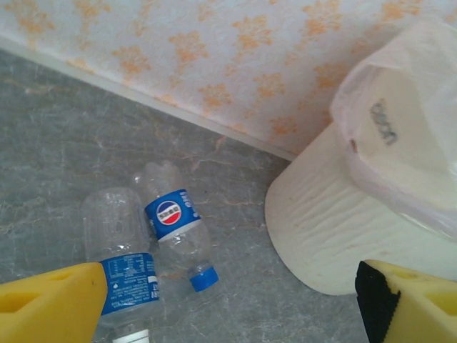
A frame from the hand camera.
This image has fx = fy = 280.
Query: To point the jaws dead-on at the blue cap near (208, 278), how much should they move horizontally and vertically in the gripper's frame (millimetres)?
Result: left by 22 and down by 171
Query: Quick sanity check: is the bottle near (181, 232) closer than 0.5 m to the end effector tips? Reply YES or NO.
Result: YES
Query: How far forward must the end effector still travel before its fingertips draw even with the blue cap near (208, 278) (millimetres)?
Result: 160
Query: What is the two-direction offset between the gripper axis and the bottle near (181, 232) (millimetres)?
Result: left by 52 and down by 123
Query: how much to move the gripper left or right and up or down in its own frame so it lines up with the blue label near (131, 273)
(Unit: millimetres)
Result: left by 89 and down by 123
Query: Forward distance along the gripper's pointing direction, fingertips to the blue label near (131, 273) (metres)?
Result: 0.120
